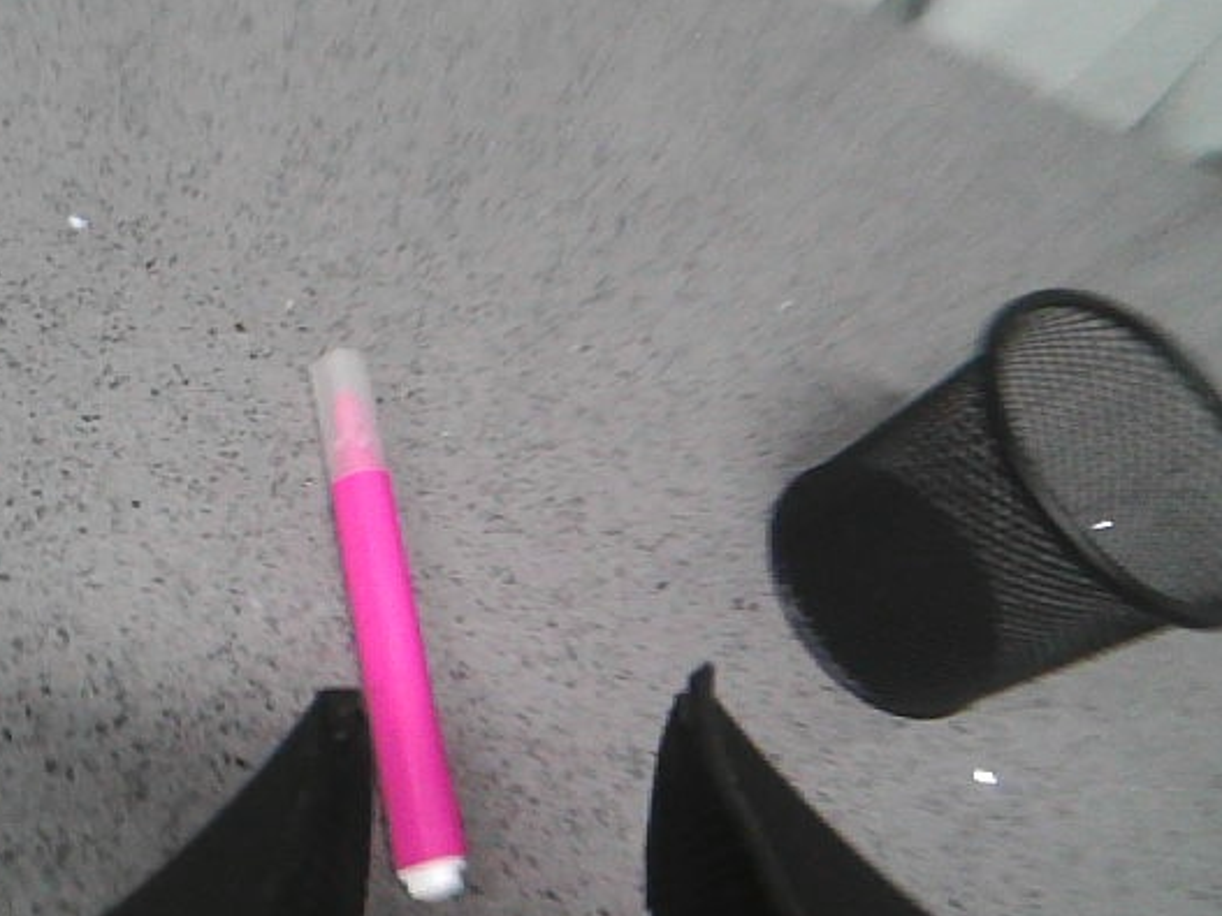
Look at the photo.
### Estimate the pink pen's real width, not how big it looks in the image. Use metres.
Maybe 0.015 m.

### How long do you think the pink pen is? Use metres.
I'd put the pink pen at 0.139 m.

